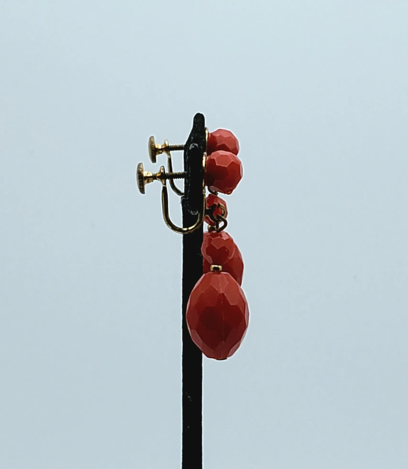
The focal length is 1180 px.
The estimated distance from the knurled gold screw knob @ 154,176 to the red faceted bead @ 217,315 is three centimetres.
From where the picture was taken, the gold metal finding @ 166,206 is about twenty-two centimetres away.
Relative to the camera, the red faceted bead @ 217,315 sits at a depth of twenty-one centimetres.
